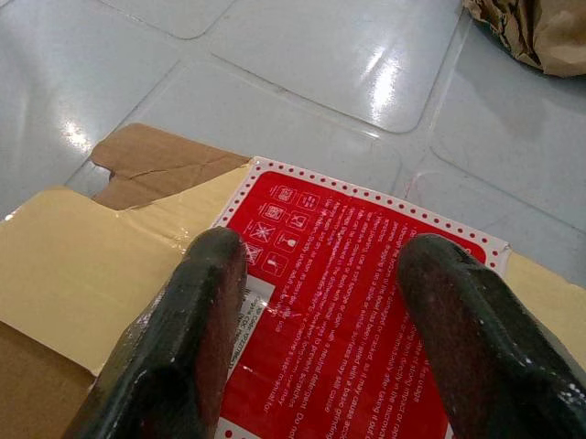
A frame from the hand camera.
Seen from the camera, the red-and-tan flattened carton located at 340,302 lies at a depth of 10.4cm.
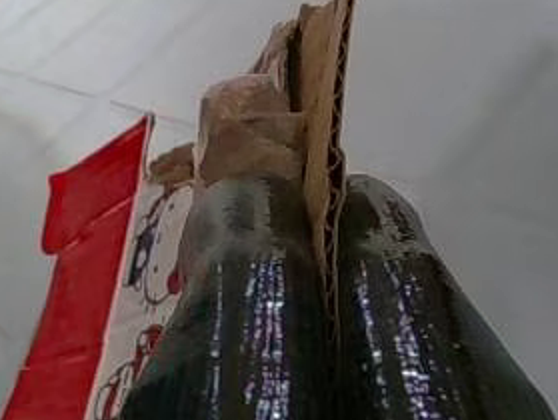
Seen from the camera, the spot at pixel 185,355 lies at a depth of 6.6cm.
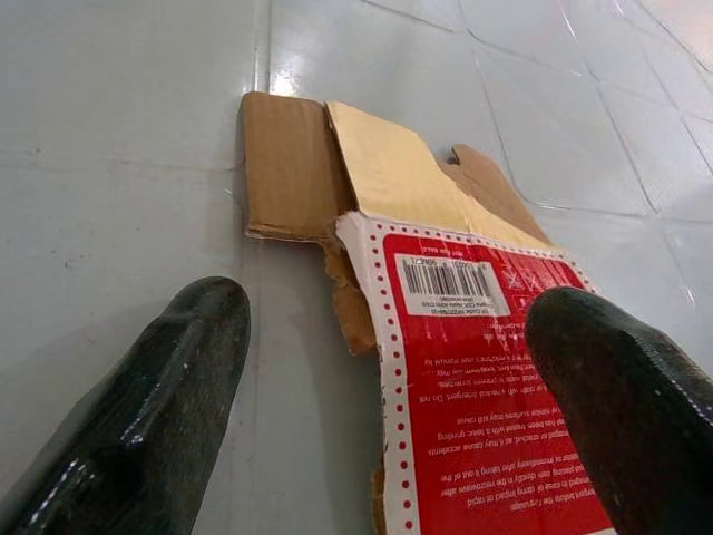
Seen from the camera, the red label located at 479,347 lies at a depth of 11.6cm.
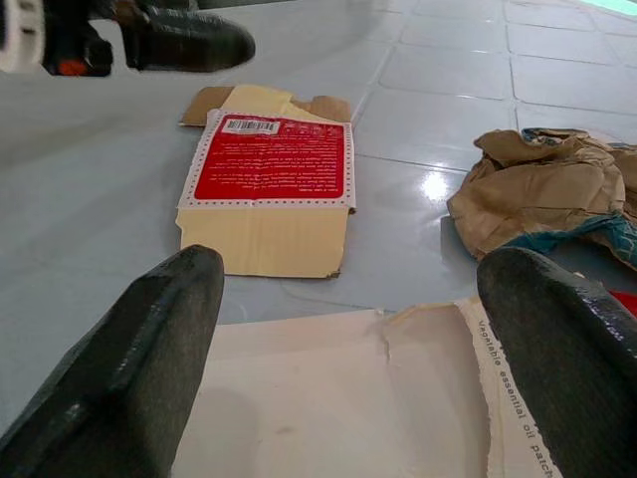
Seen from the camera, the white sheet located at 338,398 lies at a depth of 12.4cm.
